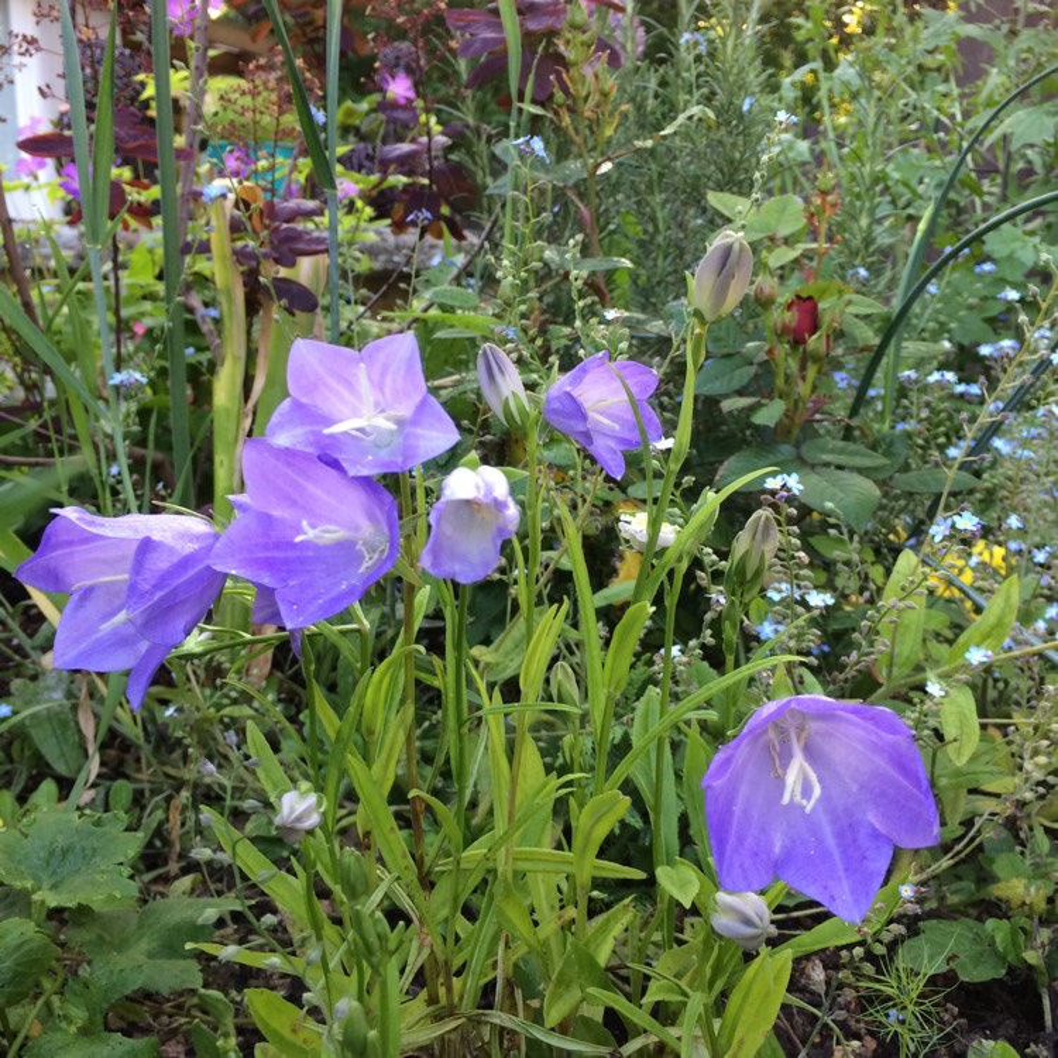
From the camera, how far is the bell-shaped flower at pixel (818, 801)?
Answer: 0.326 m
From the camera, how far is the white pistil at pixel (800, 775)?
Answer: 0.321 m
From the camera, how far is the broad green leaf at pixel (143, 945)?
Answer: 0.433 m
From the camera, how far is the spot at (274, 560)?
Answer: 0.307 m
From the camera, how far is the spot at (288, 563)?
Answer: 0.308 m
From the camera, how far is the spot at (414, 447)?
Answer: 0.299 m
